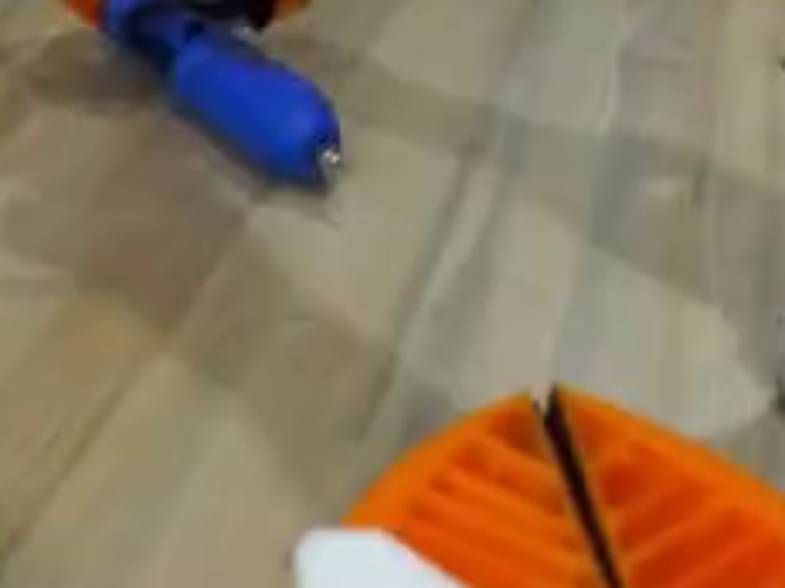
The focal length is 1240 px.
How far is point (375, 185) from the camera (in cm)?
59.7
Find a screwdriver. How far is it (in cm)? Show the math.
Position in the image: (246, 96)
Edge pixels: (194, 120), (253, 44)
Apparent size = √((253 - 194)² + (120 - 44)²) = 96 px
Real size ≈ 4.6 cm
Distance from the camera = focal length × real size / apparent size = 1240 × 4.6 / 96 = 59.4 cm
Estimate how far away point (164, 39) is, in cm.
64.2
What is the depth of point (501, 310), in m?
0.517
